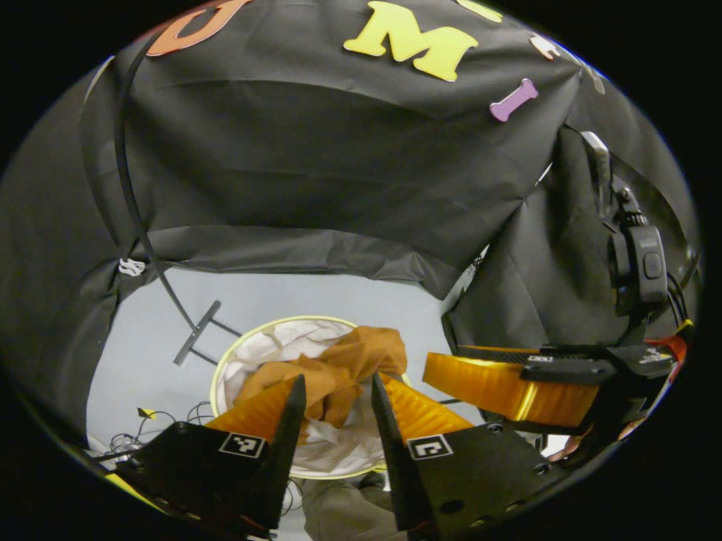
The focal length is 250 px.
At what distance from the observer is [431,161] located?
28.06 inches

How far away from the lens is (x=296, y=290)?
1057mm

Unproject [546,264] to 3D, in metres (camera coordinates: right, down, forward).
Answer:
(0.677, -0.027, 0.686)

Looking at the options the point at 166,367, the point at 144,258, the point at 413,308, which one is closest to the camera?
the point at 166,367

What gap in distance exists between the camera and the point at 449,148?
669 millimetres

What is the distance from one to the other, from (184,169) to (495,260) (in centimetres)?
122.2

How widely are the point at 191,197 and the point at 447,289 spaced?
1.218 metres

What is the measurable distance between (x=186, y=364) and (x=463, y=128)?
51.29 inches

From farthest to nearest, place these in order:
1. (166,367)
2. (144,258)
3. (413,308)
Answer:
(413,308) > (144,258) > (166,367)

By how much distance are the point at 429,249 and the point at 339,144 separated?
69.1cm

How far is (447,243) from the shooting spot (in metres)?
1.055

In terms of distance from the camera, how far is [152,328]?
65.0cm

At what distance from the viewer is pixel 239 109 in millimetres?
437

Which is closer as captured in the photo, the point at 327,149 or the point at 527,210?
the point at 327,149

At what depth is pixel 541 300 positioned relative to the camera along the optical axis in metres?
0.672

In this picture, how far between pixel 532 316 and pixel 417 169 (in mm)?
713

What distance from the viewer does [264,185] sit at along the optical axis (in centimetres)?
68.2

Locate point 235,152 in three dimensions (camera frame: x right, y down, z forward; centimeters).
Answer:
(-35.9, -39.6, 55.2)

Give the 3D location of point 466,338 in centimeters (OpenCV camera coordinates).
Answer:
(46.7, 33.4, 94.6)

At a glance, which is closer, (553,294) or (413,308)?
(553,294)

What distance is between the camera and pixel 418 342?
1.030 meters

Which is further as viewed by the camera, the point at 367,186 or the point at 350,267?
the point at 350,267

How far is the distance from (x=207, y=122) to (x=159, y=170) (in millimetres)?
252
